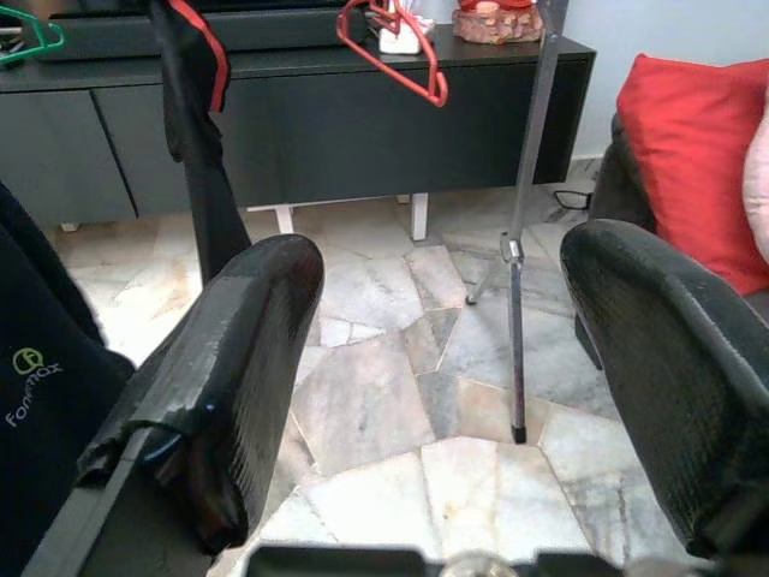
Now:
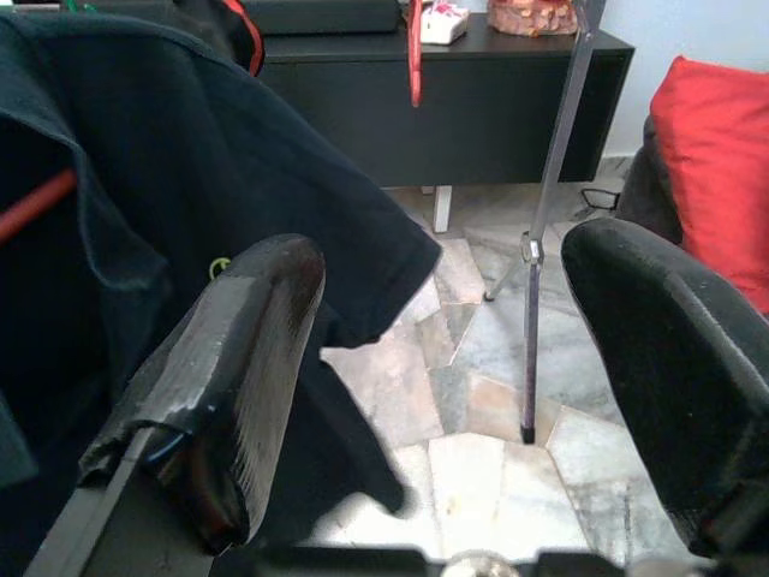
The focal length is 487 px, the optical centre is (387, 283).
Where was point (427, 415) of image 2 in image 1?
[417, 422]
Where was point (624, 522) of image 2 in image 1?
[619, 514]
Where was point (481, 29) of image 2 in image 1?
[447, 39]
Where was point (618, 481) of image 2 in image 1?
[611, 474]
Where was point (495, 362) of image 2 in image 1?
[482, 364]
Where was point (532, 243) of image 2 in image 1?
[512, 243]
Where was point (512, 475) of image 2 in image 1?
[506, 476]
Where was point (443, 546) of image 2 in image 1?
[442, 548]
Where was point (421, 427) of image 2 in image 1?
[412, 434]
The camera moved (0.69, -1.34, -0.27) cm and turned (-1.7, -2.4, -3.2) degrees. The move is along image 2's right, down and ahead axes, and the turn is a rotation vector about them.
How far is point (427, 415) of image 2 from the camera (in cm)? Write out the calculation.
In image 1: (417, 422)
Lens distortion: small
With the camera's turn undone = (417, 422) rotated by (1.7, 2.4, 3.2) degrees = (430, 409)
Shift in y = 409 - 415 = -6 px, too small to triangulate
Depth ≈ 97.7 cm
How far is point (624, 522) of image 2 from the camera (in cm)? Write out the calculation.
In image 1: (619, 514)
Lens distortion: small
With the camera's turn undone = (619, 514) rotated by (1.7, 2.4, 3.2) degrees = (628, 514)
Shift in y = 514 - 522 = -8 px, too small to triangulate
Depth ≈ 82.0 cm
